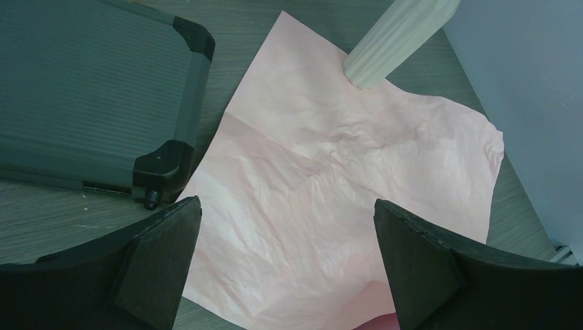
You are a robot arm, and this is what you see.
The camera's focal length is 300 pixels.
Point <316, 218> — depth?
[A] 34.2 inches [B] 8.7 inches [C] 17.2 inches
C

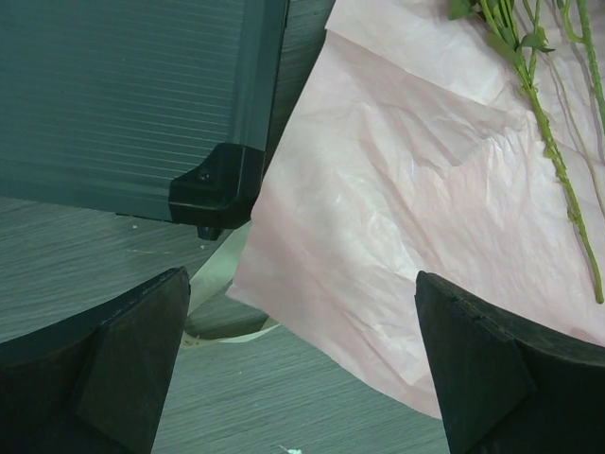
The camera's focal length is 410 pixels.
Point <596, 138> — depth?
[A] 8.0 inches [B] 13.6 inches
B

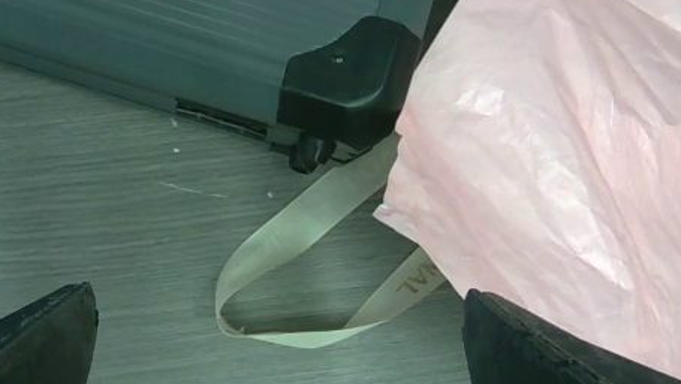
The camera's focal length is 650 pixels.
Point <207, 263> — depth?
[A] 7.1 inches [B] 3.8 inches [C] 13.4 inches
C

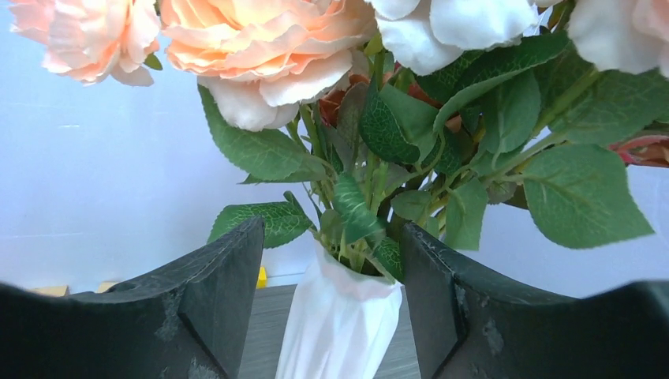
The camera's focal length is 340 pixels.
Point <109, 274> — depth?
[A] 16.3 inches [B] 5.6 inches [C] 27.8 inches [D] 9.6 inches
A

